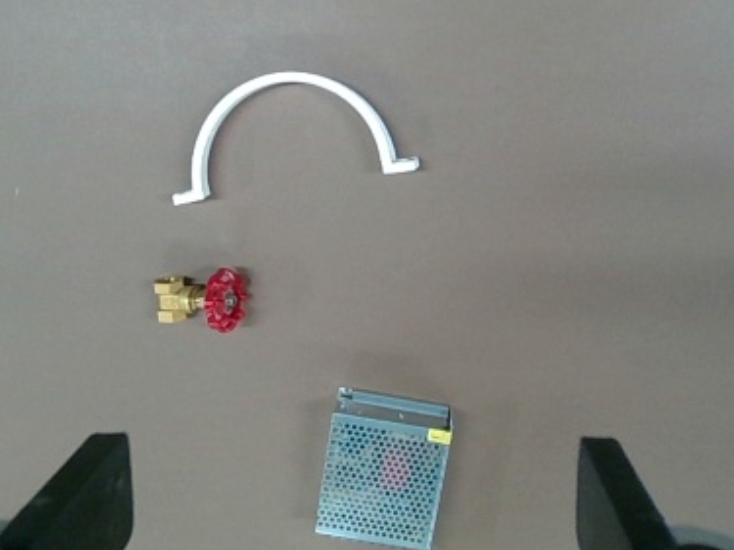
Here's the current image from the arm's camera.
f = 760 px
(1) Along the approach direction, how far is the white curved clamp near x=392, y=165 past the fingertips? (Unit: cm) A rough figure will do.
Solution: 44 cm
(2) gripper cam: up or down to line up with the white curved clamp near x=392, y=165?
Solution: Up
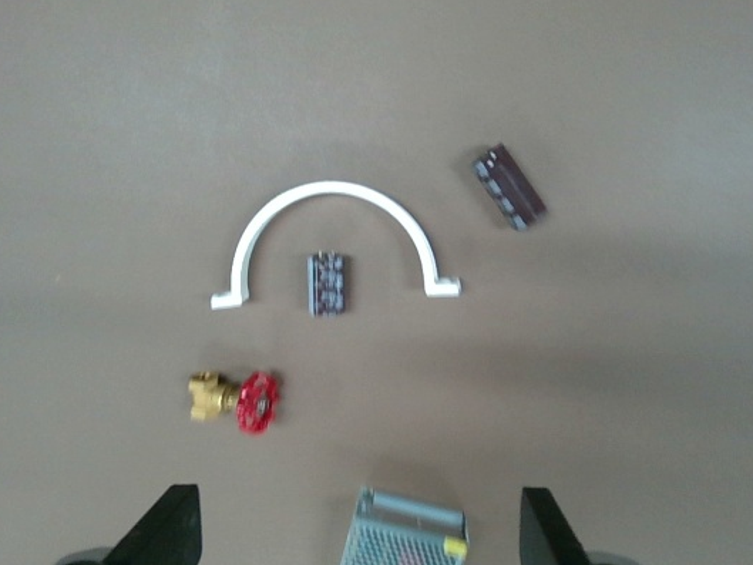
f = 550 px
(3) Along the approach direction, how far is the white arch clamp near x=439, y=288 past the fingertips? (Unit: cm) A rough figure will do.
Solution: 27 cm
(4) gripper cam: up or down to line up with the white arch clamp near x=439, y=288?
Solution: Up
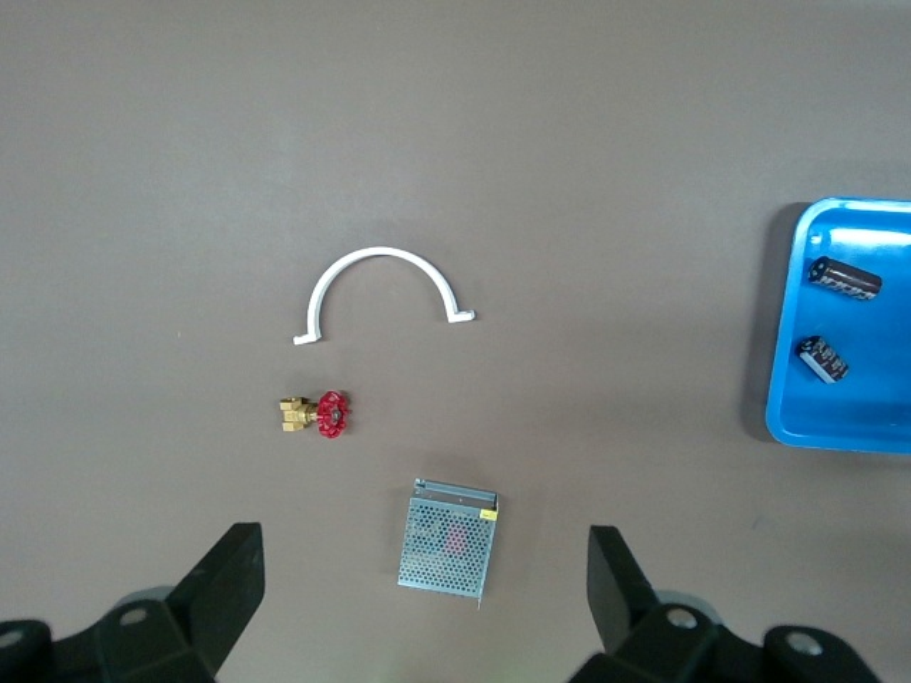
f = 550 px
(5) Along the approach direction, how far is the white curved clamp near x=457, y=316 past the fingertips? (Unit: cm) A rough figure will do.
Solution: 43 cm
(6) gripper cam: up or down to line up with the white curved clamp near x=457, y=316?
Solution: Up
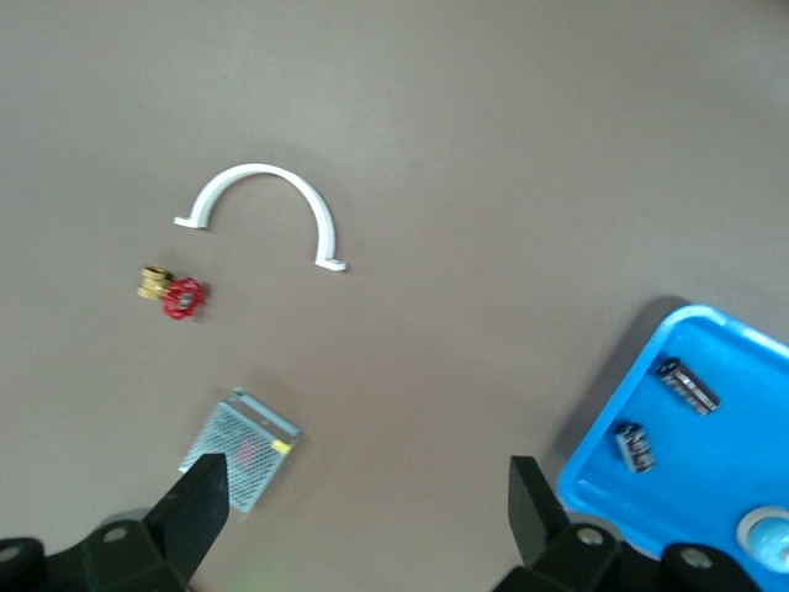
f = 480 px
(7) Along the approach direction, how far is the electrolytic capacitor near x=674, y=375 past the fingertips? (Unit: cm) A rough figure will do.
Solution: 33 cm
